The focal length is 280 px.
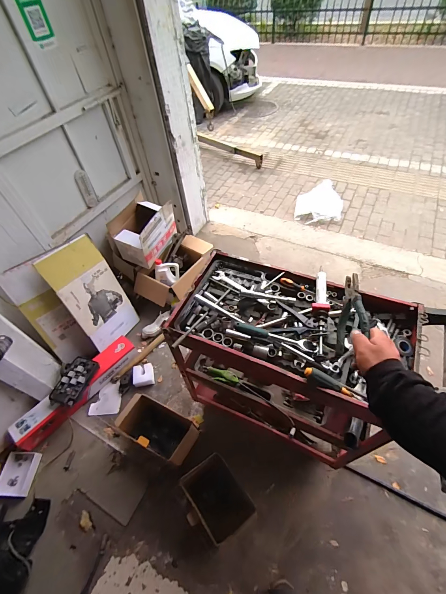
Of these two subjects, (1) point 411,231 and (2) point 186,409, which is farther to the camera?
(1) point 411,231

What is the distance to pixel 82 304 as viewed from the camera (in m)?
1.518

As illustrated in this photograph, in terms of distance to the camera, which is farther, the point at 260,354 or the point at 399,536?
the point at 399,536

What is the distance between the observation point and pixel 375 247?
2247mm

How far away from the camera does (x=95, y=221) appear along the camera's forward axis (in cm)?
178.1

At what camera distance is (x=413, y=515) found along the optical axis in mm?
1154

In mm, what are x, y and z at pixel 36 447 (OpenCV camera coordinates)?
(-911, 737, 1380)

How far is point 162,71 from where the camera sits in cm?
148.7

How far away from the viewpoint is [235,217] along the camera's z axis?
8.358 ft

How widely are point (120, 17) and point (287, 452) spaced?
7.497 feet

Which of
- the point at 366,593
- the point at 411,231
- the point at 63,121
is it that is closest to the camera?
the point at 366,593

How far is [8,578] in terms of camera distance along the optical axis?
1068 millimetres

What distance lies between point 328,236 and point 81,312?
6.431 ft

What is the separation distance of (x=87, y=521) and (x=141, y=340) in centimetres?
89.3

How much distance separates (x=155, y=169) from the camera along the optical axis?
1984mm

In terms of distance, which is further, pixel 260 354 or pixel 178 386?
pixel 178 386

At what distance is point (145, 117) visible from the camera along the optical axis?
1.719 m

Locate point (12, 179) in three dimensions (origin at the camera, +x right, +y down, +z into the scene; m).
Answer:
(-0.979, -0.547, 1.313)

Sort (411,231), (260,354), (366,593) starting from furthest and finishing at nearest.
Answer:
1. (411,231)
2. (366,593)
3. (260,354)

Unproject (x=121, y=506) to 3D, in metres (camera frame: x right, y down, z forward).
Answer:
(-0.448, 0.927, 1.248)

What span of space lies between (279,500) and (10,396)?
1.321 metres

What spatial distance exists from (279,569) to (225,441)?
0.503 metres

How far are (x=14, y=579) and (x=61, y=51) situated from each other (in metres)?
2.240
